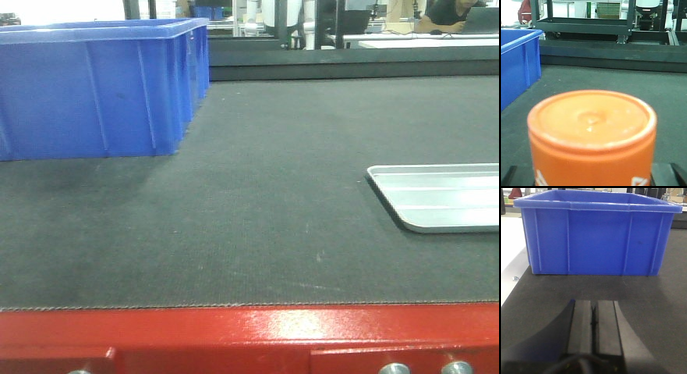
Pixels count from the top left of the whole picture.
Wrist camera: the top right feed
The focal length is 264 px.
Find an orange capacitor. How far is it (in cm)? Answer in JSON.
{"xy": [592, 150], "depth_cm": 7.4}
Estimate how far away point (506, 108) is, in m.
0.75
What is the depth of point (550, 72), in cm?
104.7
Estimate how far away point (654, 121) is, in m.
0.09
